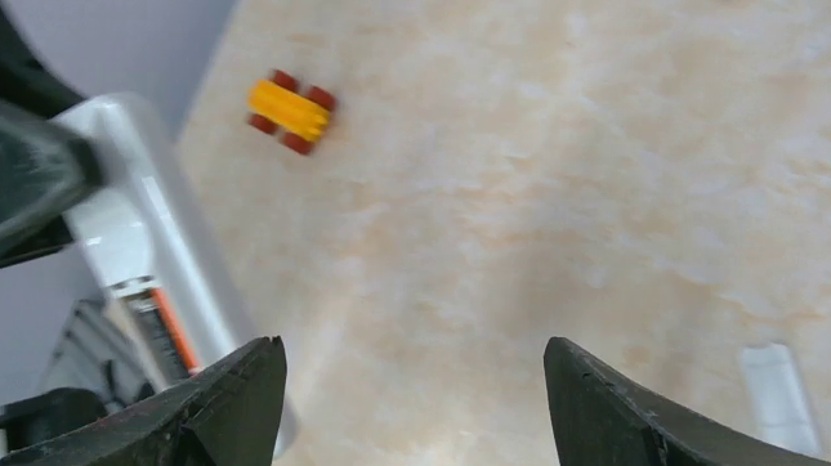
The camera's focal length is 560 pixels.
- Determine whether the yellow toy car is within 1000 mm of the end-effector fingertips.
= Yes
